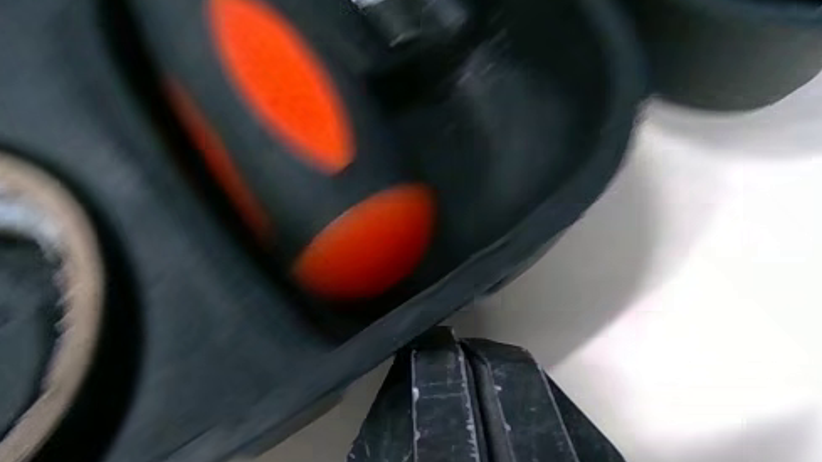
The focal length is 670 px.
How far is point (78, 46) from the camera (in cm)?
11.2
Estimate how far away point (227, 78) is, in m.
0.099
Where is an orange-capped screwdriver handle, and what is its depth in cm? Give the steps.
Location: (363, 246)
Edge pixels: (195, 144), (329, 58)
Apparent size = √((329 − 195)² + (144 − 58)²) = 159 px
Physical size ≈ 2.5 cm
Distance = focal length × physical size ÷ apparent size = 670 × 2.5 ÷ 159 = 10.5 cm
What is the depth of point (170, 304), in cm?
10.1
